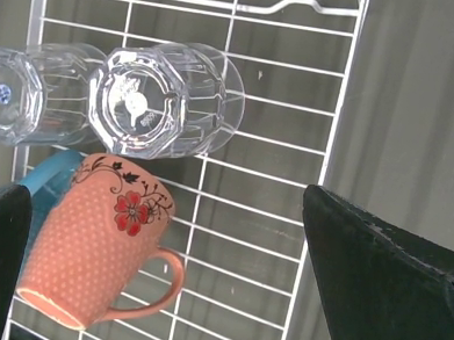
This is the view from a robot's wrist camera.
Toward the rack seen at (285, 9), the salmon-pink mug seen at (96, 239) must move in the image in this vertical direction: up.
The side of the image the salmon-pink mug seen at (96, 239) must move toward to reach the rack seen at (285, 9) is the right.
